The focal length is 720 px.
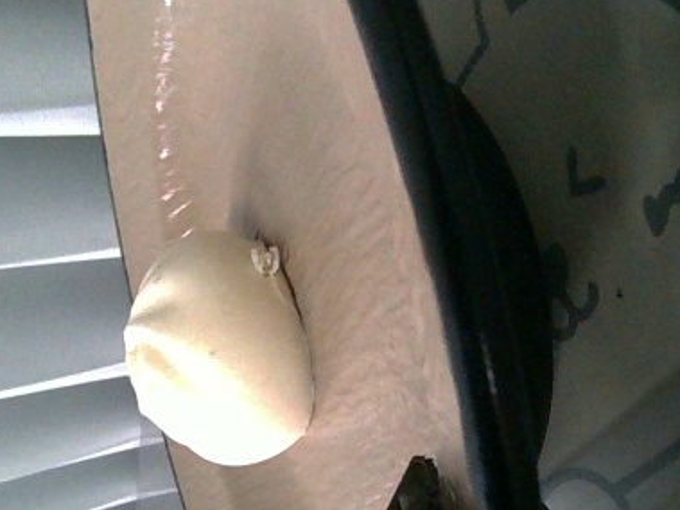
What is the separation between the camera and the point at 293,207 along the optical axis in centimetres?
16.3

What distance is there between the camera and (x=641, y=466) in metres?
0.107

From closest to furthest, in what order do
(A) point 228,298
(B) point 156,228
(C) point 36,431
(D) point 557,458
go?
(D) point 557,458, (A) point 228,298, (B) point 156,228, (C) point 36,431

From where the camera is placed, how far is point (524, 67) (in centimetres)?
12.7

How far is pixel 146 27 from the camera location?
0.205 metres

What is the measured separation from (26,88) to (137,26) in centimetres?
21.1

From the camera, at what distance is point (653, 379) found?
4.06 inches

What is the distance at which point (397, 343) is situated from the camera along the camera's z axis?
13.1 cm

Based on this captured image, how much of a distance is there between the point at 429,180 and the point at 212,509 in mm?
198

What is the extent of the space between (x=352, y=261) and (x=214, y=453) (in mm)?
60

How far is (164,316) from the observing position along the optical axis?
0.161m

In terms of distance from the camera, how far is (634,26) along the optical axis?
0.103m

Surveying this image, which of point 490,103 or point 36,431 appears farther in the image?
point 36,431

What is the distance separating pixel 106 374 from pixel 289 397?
49.5 centimetres

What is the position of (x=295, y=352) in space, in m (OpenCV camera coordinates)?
(-0.010, 0.023, 0.164)

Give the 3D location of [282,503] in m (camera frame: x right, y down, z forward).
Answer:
(-0.016, 0.068, 0.192)

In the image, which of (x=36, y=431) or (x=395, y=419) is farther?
(x=36, y=431)

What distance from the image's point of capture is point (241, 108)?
17.7cm

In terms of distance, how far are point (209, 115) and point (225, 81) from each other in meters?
0.017

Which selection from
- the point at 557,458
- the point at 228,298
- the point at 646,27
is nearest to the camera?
the point at 646,27

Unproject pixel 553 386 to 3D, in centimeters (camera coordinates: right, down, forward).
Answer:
(3.8, 2.4, 12.5)

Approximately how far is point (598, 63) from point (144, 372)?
11.5 centimetres

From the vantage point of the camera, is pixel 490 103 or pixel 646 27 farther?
pixel 490 103
